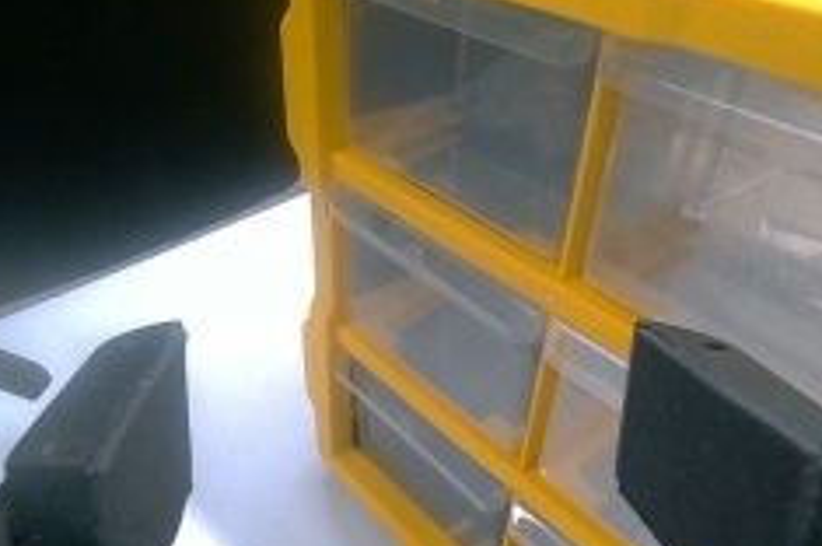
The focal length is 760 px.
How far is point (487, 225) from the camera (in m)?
0.271
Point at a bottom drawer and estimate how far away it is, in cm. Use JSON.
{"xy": [400, 435], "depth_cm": 39.4}
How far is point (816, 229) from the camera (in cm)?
17.6
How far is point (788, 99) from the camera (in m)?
0.164
